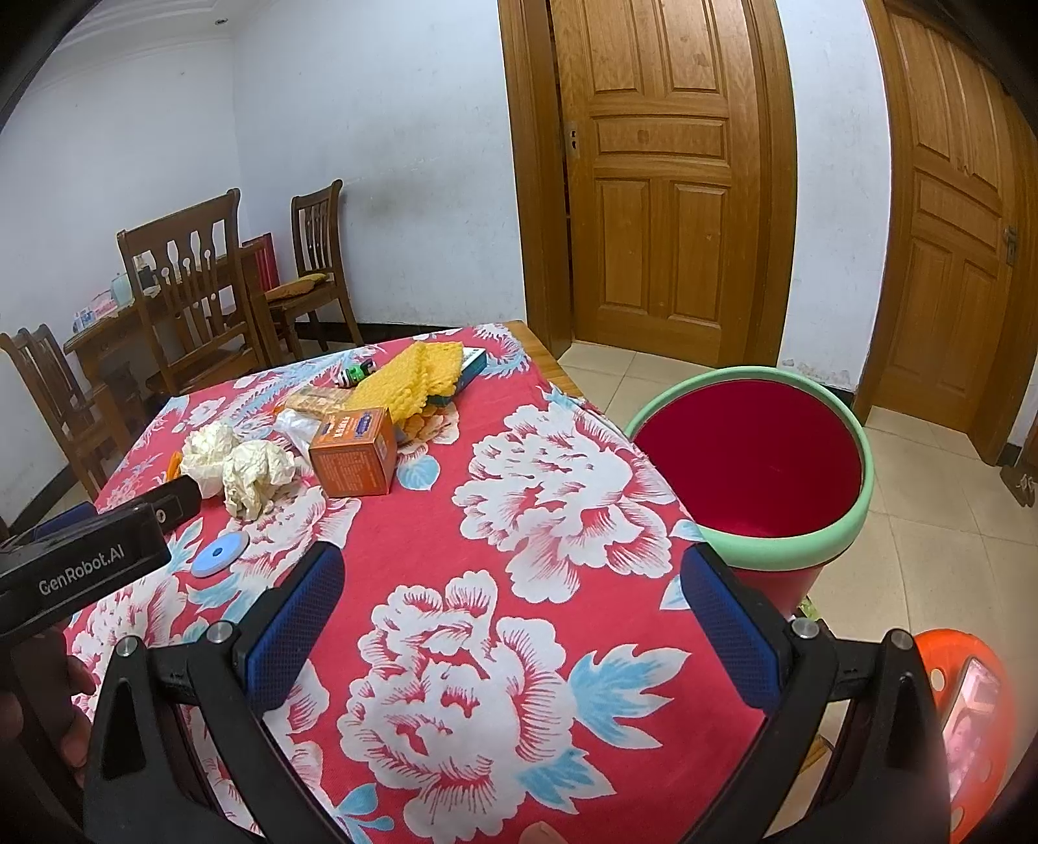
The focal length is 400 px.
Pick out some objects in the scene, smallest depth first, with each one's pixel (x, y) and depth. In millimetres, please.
blue round disc: [225, 549]; 215 mm
crumpled white paper: [253, 471]; 239 mm
orange cardboard box: [352, 453]; 240 mm
crumpled white paper: [205, 451]; 246 mm
yellow cloth: [403, 385]; 290 mm
red trash can: [774, 472]; 407 mm
wooden chair: [193, 254]; 802 mm
wooden door: [662, 132]; 1114 mm
wooden chair: [314, 216]; 1624 mm

